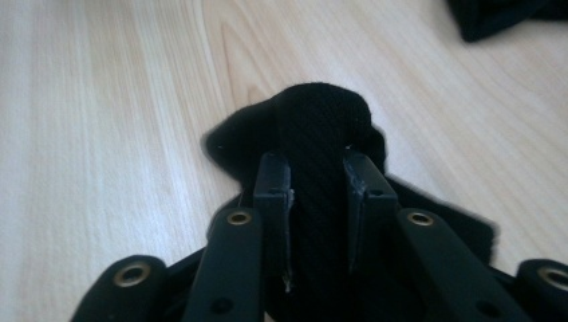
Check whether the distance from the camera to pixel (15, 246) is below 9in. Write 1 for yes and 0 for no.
1

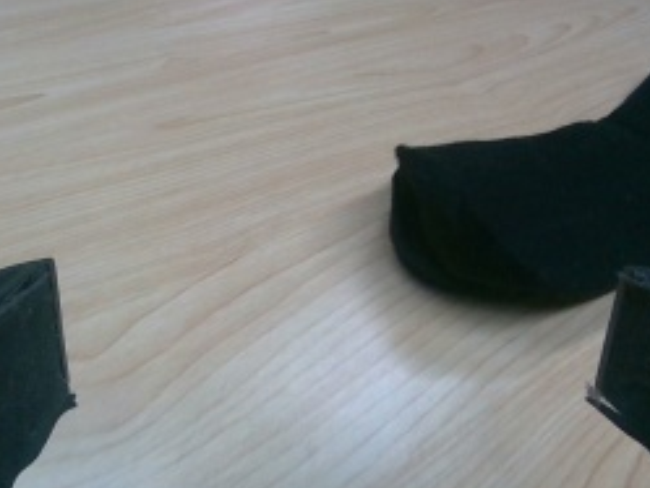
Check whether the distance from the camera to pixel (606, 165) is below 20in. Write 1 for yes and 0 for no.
1

